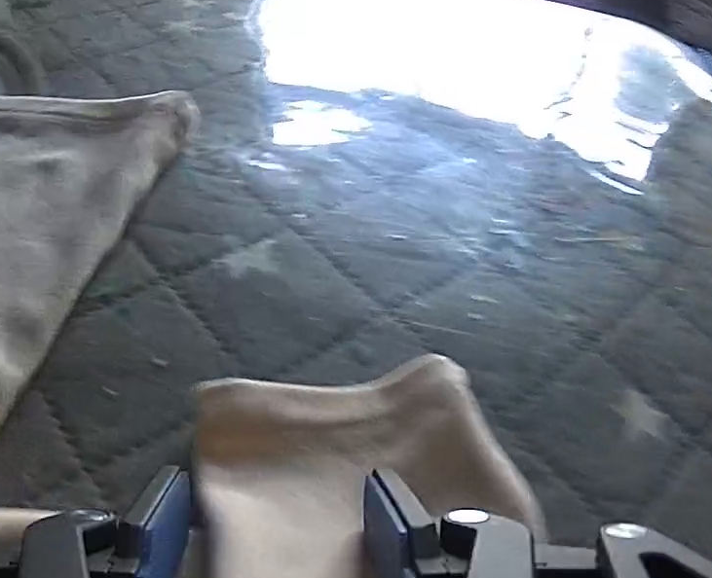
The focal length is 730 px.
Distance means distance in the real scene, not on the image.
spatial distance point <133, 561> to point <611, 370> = 20 cm
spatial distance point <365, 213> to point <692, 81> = 37 cm
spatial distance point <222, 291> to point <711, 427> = 18 cm
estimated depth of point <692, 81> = 51 cm
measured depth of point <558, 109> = 41 cm
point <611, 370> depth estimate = 25 cm
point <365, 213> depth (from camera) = 29 cm
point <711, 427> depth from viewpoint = 24 cm
